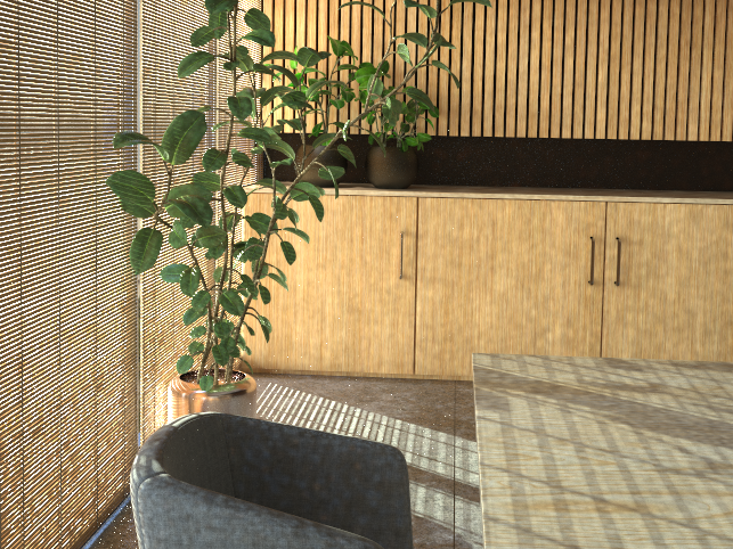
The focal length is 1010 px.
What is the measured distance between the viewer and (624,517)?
2.07 metres

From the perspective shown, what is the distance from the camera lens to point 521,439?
2569mm

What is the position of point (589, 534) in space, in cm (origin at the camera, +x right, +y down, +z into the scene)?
(43, 50, 198)

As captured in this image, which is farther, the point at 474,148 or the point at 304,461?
the point at 474,148

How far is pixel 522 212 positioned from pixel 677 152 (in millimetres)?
1466

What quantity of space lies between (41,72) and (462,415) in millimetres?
3463

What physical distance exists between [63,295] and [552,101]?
435 centimetres

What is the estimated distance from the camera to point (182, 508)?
2.23m

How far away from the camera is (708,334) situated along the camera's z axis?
262 inches

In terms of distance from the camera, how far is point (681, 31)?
22.9 feet

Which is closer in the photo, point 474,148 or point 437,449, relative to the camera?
point 437,449

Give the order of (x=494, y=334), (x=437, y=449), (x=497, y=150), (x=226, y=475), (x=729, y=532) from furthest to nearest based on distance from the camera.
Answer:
1. (x=497, y=150)
2. (x=494, y=334)
3. (x=437, y=449)
4. (x=226, y=475)
5. (x=729, y=532)

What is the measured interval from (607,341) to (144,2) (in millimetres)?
3790

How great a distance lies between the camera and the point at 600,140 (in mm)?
7310

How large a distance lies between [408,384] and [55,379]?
337 centimetres

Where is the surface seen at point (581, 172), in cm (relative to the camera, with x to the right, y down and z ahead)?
(158, -75, 736)

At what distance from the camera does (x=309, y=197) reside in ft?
15.8

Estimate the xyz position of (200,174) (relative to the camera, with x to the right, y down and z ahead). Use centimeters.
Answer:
(-91, -55, 553)

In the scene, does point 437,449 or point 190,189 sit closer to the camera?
point 190,189

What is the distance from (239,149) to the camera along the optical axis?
6655mm

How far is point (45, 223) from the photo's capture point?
139 inches

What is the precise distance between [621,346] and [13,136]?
4.56 meters

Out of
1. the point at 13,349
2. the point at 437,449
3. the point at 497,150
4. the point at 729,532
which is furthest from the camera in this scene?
the point at 497,150
